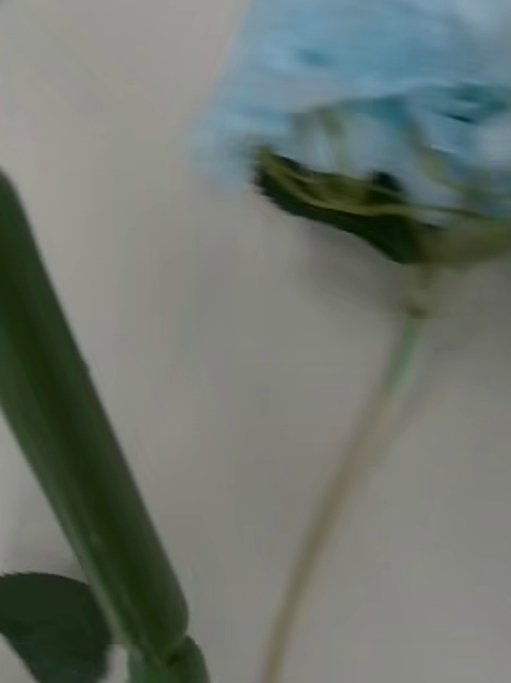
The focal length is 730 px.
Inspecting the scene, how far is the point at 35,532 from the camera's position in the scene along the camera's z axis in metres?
0.404

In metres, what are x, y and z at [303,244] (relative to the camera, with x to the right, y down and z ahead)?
(0.020, -0.040, 0.302)

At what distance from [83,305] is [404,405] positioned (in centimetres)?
19.1

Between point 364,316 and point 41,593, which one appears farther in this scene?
point 41,593

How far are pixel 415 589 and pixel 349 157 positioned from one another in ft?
0.514

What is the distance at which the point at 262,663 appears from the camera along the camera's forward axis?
307 millimetres

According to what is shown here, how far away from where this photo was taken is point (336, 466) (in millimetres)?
289

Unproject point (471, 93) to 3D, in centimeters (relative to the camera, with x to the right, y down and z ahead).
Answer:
(5.8, -6.7, 19.9)

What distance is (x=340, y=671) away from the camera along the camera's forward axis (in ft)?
0.934

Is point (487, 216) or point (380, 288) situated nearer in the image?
point (487, 216)

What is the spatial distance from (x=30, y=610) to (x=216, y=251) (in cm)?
20.1

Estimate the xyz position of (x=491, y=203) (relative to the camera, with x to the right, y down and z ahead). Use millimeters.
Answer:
(65, -38, 205)

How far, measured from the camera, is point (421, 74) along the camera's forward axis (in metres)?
0.189

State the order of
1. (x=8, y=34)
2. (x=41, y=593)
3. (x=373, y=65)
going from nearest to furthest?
(x=373, y=65) < (x=41, y=593) < (x=8, y=34)

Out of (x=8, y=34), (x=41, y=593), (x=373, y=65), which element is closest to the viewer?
(x=373, y=65)

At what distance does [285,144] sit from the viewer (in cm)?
22.9

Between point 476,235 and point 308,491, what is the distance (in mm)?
130

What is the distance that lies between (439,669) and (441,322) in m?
0.124

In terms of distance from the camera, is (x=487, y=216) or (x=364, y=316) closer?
(x=487, y=216)

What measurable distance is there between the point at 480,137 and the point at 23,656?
35.7 centimetres

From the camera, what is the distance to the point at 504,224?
0.209m

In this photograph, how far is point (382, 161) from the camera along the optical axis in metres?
0.220

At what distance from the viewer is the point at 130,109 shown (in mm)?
369
